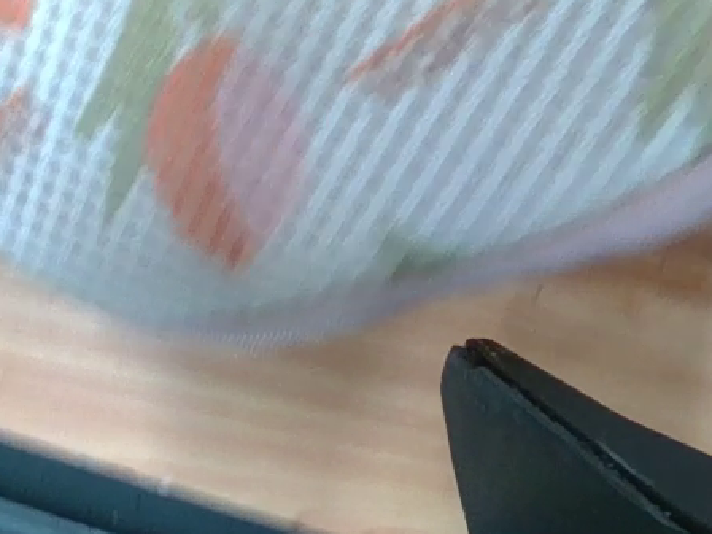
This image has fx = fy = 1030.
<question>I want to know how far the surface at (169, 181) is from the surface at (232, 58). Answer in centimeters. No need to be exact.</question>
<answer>Approximately 2 cm.</answer>
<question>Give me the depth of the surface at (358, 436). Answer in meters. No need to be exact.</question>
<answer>Somewhere near 0.18 m.</answer>
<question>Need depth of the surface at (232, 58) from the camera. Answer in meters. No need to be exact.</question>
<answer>It's roughly 0.12 m from the lens.</answer>
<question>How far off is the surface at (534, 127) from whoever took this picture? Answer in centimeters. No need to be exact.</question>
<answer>I'd estimate 12 cm.</answer>
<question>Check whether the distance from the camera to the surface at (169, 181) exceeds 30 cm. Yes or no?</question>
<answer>No.</answer>
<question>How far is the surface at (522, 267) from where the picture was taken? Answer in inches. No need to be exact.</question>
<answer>The depth is 5 in.</answer>
